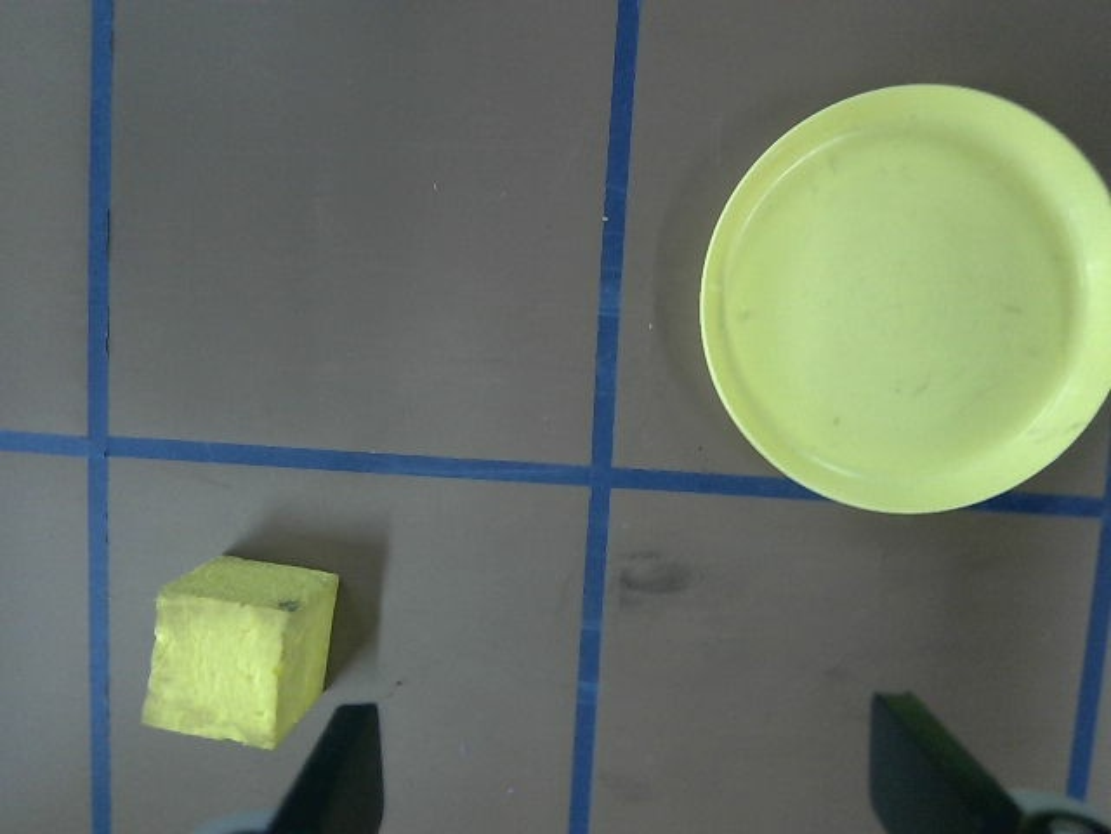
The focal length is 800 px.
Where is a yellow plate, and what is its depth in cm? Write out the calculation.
Pixel: (908, 270)
Edge pixels: (905, 87), (905, 511)
Size in pixels = 511 − 87 = 424 px
Real size ≈ 18.3 cm
Distance = focal length × real size ÷ size in pixels = 800 × 18.3 ÷ 424 = 34.5 cm
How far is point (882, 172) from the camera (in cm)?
35.4
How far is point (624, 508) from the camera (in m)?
0.379
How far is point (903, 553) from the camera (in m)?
0.375
